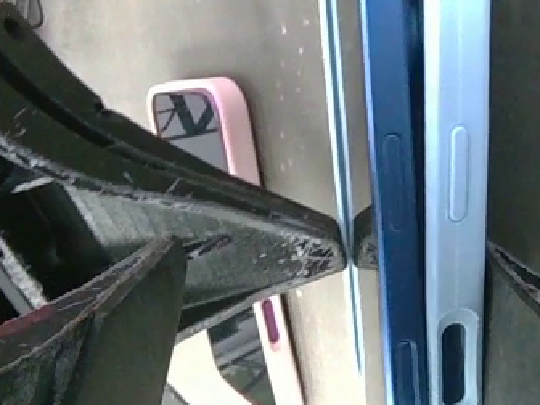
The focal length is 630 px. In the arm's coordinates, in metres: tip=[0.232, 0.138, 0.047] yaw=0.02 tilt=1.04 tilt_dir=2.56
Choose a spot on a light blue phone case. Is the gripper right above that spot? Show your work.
Light blue phone case: at (455, 95)
Where the gripper would land: (435, 211)
Error right in the image: about 0.035 m
Error up in the image: about 0.045 m
Image right, in the arm's axes = (cos(yaw), sin(yaw)) = (cos(0.02), sin(0.02)) = (1.000, 0.020)
Image up, in the arm's axes = (-sin(yaw), cos(yaw)) = (-0.020, 1.000)
Move = error right * image right + error up * image up = 0.035 * (1.000, 0.020) + 0.045 * (-0.020, 1.000) = (0.034, 0.046) m
New position = tip + move = (0.232, 0.138) + (0.034, 0.046) = (0.266, 0.184) m
Distance to move = sqrt(0.034^2 + 0.046^2) = 0.057 m
Lined up (within 0.02 m)? 0.057 >= 0.02, so no
